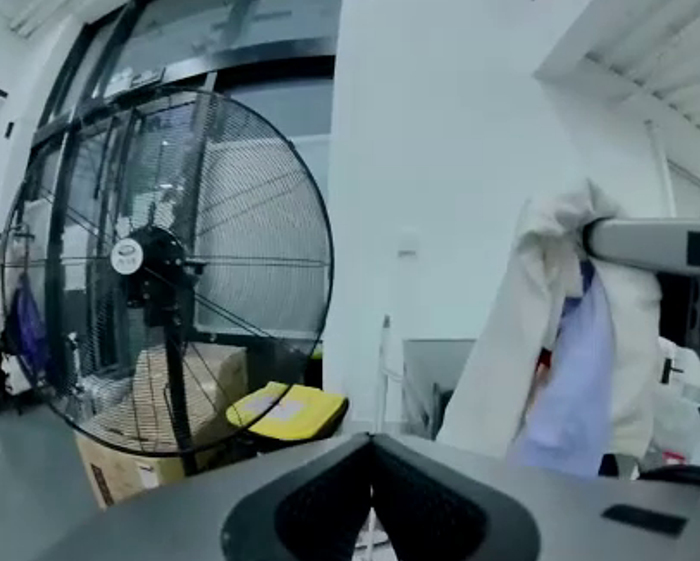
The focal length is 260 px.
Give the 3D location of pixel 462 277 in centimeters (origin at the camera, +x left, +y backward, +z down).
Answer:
(-51.5, -112.8, -2.1)

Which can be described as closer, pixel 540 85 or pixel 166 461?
pixel 166 461

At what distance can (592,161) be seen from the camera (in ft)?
3.655

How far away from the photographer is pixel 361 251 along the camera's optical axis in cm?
116.3

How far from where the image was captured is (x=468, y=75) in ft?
3.842

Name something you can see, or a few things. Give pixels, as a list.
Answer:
- garment [578,380]

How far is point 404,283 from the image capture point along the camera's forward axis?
114.4 cm

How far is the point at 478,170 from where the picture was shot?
1147mm

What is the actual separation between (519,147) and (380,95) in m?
0.767

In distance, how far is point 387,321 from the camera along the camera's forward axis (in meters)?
0.687

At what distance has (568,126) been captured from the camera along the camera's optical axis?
1131 mm

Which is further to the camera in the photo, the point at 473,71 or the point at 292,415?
the point at 473,71

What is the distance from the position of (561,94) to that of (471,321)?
60.56 inches

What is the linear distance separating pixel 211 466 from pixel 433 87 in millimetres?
2077

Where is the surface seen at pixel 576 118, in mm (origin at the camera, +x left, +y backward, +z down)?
(-1340, -1131, -1023)

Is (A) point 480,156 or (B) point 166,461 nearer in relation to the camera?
(B) point 166,461

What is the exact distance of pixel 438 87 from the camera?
1.178 m

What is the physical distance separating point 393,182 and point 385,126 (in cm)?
29.9
